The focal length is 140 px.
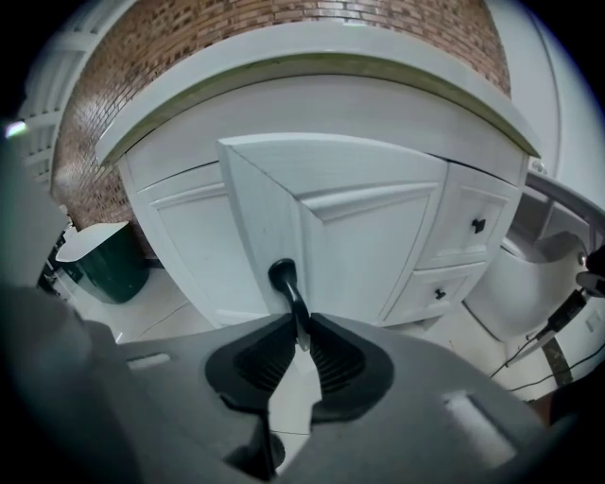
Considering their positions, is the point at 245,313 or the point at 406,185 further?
the point at 245,313

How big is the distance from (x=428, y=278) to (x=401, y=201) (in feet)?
0.777

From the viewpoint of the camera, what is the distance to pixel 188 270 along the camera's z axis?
0.303m

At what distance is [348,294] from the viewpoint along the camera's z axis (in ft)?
1.013

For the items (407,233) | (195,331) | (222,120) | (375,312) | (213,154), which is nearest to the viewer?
(222,120)

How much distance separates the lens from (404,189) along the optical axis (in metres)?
0.169

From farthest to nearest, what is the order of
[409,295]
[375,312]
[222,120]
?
[375,312] > [409,295] > [222,120]

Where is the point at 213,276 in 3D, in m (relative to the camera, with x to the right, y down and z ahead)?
(-0.219, 0.081, 0.307)

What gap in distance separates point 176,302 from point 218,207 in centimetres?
102.9

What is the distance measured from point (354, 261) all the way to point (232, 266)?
246 mm

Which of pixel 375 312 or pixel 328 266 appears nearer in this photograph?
pixel 328 266

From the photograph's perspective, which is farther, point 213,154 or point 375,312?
point 375,312

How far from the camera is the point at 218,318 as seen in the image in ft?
1.404

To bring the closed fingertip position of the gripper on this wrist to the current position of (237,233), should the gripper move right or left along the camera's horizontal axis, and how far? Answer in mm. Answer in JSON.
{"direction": "left", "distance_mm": 110}

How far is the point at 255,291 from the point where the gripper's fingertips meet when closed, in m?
0.252

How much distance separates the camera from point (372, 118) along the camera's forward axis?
0.128m

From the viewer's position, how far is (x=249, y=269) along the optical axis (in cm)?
28.4

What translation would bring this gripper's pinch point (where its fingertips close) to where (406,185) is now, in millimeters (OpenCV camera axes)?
(149, -132, 59)

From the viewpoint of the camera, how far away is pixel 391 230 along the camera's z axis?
0.216 m

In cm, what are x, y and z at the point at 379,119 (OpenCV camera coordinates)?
(9.0, -14.8, 12.8)

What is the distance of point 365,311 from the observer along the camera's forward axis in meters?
0.358

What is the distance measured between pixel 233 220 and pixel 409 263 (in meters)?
0.347

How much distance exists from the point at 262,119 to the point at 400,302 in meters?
0.480

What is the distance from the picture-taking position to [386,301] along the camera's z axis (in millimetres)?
332

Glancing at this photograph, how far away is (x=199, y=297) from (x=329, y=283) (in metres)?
0.387

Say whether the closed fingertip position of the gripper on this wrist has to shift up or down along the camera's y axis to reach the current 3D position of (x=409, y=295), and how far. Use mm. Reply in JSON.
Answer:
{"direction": "down", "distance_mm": 87}

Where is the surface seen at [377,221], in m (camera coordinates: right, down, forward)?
(0.114, -0.033, 0.208)
